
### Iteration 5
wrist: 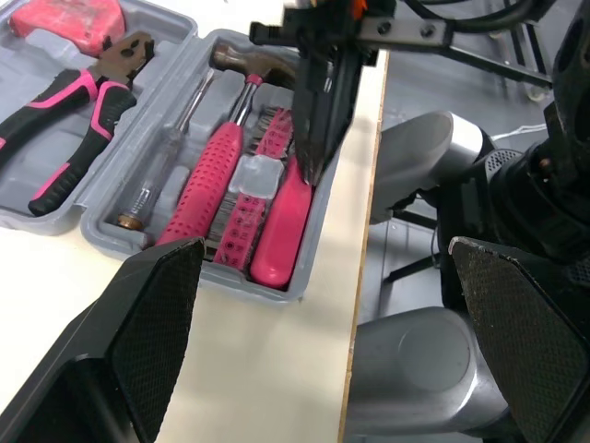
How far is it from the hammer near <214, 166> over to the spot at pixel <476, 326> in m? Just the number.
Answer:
0.167

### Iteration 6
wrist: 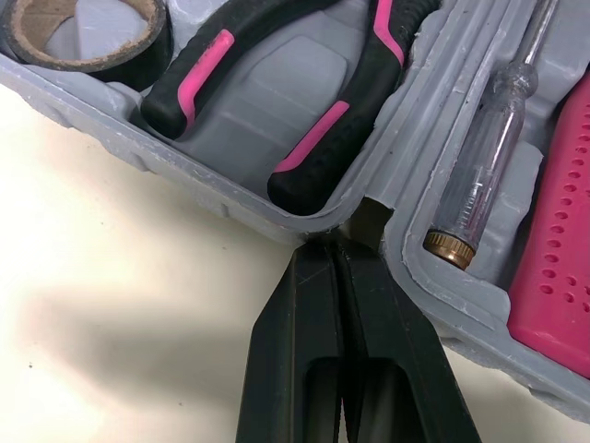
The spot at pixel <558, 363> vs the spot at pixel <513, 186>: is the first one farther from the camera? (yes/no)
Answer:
no
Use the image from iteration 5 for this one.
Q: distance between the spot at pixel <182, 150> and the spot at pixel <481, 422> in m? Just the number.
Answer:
0.273
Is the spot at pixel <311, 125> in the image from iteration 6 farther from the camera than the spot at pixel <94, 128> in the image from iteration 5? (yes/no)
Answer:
no
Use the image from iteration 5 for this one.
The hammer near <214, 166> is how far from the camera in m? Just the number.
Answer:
0.215
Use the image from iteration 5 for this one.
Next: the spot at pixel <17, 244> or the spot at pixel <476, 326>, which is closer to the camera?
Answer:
spot at pixel <476, 326>
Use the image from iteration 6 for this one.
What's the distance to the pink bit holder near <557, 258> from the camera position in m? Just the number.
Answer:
0.091
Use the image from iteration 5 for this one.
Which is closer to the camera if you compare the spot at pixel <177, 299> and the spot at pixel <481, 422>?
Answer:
spot at pixel <177, 299>
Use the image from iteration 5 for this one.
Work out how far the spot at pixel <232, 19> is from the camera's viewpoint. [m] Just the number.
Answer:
0.315
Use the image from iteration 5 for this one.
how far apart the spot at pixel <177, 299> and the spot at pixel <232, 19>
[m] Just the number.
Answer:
0.305
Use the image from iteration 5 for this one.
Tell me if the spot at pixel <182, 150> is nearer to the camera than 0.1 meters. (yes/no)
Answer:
no
